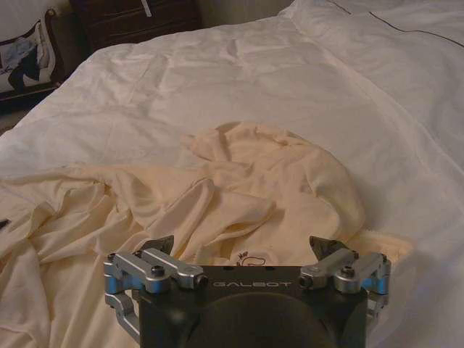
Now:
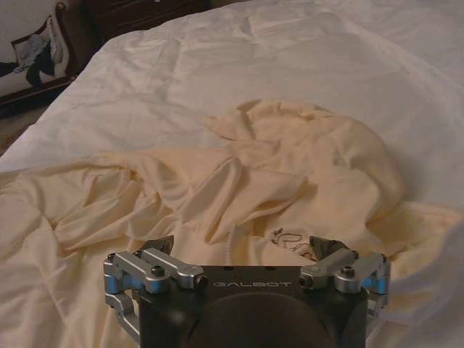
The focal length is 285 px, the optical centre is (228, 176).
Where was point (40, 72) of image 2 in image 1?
[24, 75]
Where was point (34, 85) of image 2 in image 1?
[16, 88]
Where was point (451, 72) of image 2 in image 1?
[412, 110]
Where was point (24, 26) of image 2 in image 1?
[11, 28]
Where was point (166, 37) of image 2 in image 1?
[154, 52]
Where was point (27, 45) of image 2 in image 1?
[12, 47]
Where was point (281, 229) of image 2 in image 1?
[246, 252]
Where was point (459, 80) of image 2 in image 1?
[418, 118]
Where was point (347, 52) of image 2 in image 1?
[324, 82]
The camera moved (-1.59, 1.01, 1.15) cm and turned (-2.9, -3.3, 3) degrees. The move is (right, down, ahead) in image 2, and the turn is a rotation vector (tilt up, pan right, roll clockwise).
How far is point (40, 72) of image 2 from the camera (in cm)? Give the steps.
In image 1: (24, 75)
Lens distortion: small
With the camera's turn undone = (24, 75) rotated by (2.9, 3.3, -3) degrees = (39, 73)
Shift in x = 39 − 40 = -1 px, too small to triangulate
Estimated depth ≈ 285.6 cm
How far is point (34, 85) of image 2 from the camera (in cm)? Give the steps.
In image 1: (16, 88)
Lens distortion: small
With the camera's turn undone = (16, 88) rotated by (2.9, 3.3, -3) degrees = (33, 86)
Shift in x = 33 − 34 = -1 px, too small to triangulate
Estimated depth ≈ 290.8 cm
